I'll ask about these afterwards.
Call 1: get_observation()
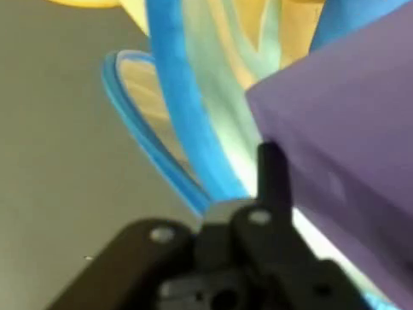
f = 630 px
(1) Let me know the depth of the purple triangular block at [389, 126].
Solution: about 14.5 cm
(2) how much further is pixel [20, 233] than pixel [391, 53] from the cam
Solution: about 203.3 cm
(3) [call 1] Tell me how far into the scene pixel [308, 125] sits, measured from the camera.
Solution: about 15.0 cm
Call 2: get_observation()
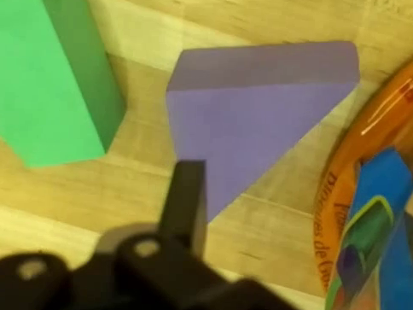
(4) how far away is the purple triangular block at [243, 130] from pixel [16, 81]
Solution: about 8.9 cm
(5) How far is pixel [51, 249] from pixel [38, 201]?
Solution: about 3.2 cm
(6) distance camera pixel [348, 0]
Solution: about 25.0 cm
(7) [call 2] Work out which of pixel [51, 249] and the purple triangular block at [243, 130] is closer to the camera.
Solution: the purple triangular block at [243, 130]
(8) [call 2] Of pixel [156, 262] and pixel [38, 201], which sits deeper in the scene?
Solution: pixel [38, 201]
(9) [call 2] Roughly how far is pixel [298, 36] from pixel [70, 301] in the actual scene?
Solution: about 18.1 cm
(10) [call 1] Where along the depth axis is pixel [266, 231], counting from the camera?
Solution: about 11.9 cm
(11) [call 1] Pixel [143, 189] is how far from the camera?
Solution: about 196.1 cm
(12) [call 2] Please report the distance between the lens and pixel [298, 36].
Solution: about 26.3 cm
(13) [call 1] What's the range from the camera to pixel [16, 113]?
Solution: about 184.5 cm
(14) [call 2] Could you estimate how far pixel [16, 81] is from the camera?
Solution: about 25.0 cm
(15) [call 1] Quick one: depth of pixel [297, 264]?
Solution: about 10.3 cm
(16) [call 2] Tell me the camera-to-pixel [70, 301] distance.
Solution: about 11.1 cm
